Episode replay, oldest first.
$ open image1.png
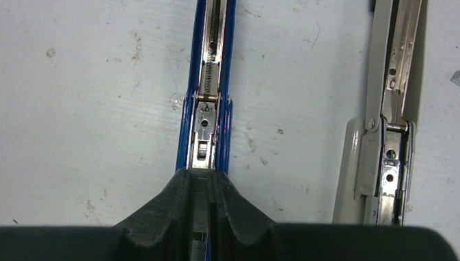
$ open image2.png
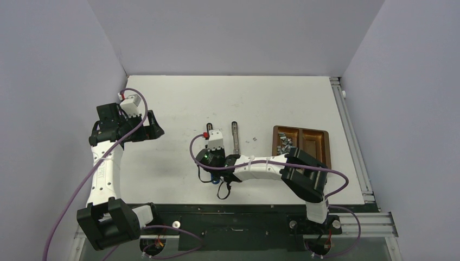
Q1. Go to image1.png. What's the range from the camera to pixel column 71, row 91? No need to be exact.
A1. 20 cm

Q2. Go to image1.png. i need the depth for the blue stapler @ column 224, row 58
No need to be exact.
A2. 18 cm

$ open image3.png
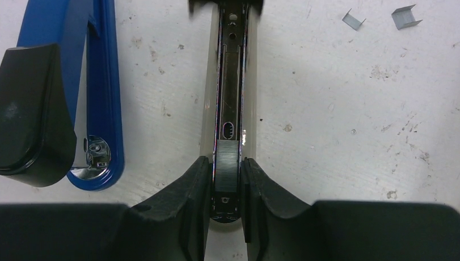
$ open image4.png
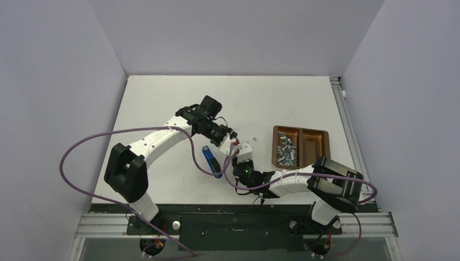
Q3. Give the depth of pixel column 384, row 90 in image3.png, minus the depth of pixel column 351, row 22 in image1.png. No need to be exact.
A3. -4 cm

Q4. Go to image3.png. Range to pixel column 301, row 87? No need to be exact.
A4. 17 cm

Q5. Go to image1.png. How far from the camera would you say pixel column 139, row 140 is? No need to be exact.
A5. 19 cm

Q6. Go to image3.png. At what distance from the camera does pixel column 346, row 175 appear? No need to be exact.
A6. 16 cm

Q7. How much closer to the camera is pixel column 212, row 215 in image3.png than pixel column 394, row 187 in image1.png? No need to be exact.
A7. 4 cm

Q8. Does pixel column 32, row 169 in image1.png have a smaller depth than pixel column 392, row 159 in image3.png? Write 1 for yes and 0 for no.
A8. 0

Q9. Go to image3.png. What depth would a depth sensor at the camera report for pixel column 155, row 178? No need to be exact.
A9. 16 cm

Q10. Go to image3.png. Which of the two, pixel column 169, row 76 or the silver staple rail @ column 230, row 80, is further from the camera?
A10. Pixel column 169, row 76

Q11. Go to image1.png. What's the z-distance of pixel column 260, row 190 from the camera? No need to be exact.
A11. 19 cm

